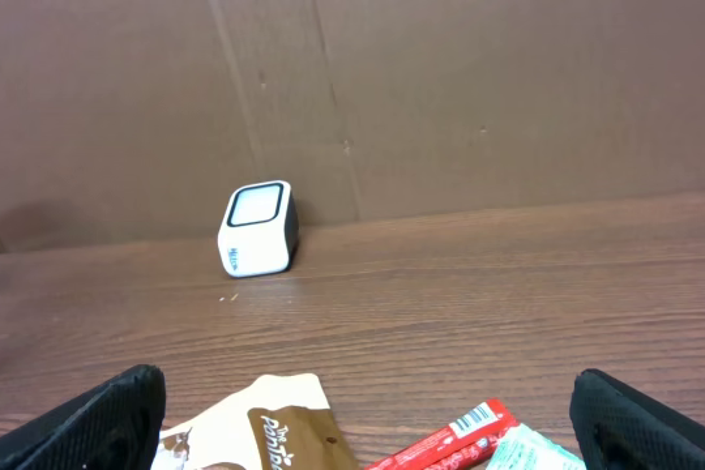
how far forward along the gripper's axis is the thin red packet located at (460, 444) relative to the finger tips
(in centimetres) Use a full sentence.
The gripper's remaining advance to be level with the thin red packet located at (460, 444) is 12.1 cm.
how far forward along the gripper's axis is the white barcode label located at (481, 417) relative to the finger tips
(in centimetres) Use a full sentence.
The gripper's remaining advance to be level with the white barcode label located at (481, 417) is 14.0 cm.
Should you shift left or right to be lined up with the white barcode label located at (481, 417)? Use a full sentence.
Measured against the claw, the white barcode label located at (481, 417) lies right.
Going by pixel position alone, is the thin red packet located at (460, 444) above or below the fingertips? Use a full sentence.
The thin red packet located at (460, 444) appears below the fingertips in the photo.
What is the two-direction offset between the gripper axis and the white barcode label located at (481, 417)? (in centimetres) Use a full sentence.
The alignment correction needed for the white barcode label located at (481, 417) in the gripper frame is 7.5 cm right and 16.5 cm down.
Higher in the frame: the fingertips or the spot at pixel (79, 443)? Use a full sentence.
In the frame, the fingertips appear higher than the spot at pixel (79, 443).
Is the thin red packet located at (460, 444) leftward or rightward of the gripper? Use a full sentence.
The thin red packet located at (460, 444) lies to the gripper's right.
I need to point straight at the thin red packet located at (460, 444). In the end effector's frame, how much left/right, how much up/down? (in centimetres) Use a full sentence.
The in-plane displacement from the gripper axis to the thin red packet located at (460, 444) amounts to 5.7 cm right and 16.7 cm down.
